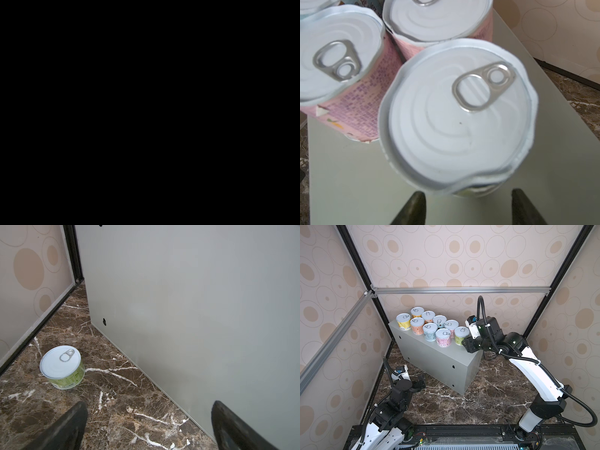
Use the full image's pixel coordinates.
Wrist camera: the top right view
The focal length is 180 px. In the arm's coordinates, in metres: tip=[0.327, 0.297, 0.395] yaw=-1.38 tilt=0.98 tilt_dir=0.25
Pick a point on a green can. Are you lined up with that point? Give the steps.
Green can: pixel (456, 120)
Spot straight below the gripper: (466, 199)
Error right in the picture ≈ -0.001 m
Error up in the picture ≈ 0.030 m
Picture right, in the arm's axes = (cos(yaw), sin(yaw)) = (cos(-1.38), sin(-1.38)) = (0.190, -0.982)
Picture up, in the arm's axes = (-sin(yaw), cos(yaw)) = (0.982, 0.190)
Move = error right × picture right + error up × picture up = -0.001 × (0.190, -0.982) + 0.030 × (0.982, 0.190) = (0.029, 0.007) m
Goal = tip + move = (0.327, 0.297) + (0.029, 0.007) = (0.356, 0.304) m
Length of the move = √(0.029² + 0.007²) = 0.030 m
Lined up (within 0.02 m)? 0.030 ≥ 0.02, so no
